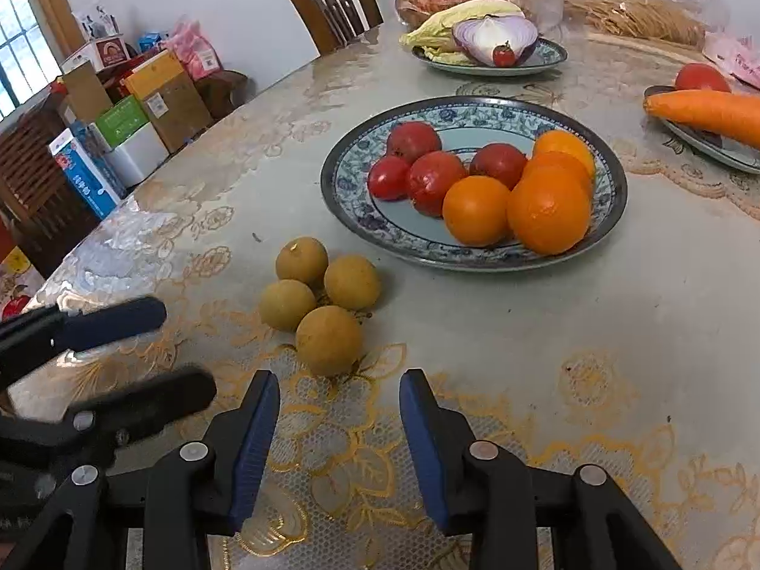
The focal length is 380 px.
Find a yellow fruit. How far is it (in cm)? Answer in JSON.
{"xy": [328, 335], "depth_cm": 13.5}
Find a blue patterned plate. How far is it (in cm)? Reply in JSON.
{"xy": [467, 122], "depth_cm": 24.2}
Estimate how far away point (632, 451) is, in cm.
9.4
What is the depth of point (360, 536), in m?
0.104
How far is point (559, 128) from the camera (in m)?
0.205
